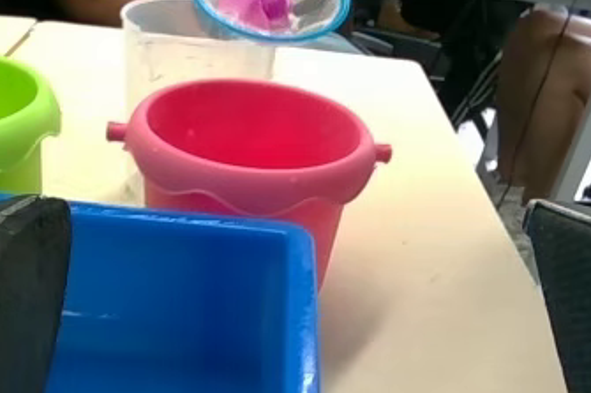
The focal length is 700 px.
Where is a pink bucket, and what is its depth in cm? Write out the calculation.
Location: (228, 147)
Edge pixels: (137, 108), (348, 200)
Apparent size = sqrt((348 - 137)^2 + (200 - 108)^2) = 230 px
True size ≈ 10.6 cm
Depth = focal length * true size / apparent size = 700 * 10.6 / 230 = 32.3 cm
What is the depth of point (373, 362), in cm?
32.7
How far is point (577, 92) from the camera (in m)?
1.264
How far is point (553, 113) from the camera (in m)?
1.305
